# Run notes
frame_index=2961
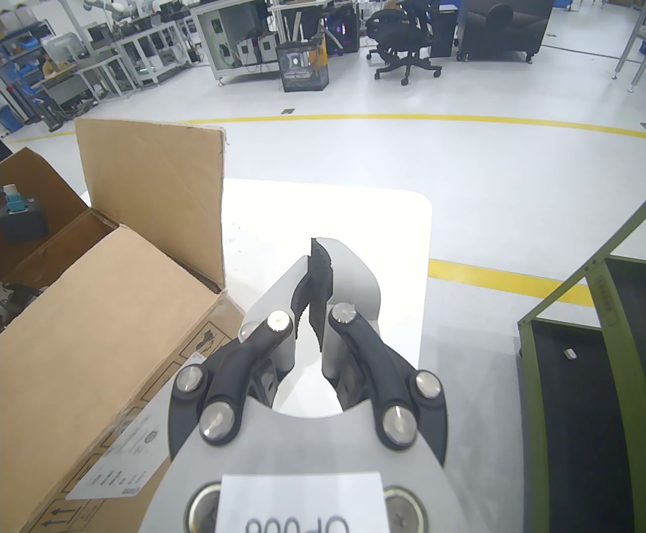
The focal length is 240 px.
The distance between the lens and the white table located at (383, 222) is forty-three centimetres.
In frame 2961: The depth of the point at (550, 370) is sixty-five centimetres.
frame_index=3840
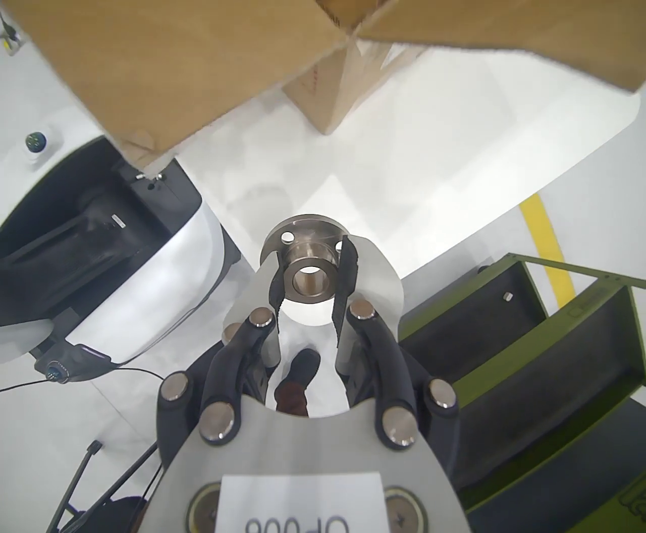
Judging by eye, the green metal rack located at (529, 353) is fifty-two centimetres from the camera.
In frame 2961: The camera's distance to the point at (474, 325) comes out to eighty-eight centimetres.
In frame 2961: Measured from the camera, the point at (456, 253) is one hundred eight centimetres away.
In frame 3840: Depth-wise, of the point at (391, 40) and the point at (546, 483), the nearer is the point at (391, 40).
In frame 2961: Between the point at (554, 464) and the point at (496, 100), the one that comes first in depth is the point at (554, 464).
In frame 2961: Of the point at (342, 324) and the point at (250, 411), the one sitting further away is the point at (342, 324).
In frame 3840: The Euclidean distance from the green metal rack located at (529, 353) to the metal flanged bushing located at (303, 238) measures sixty-eight centimetres.
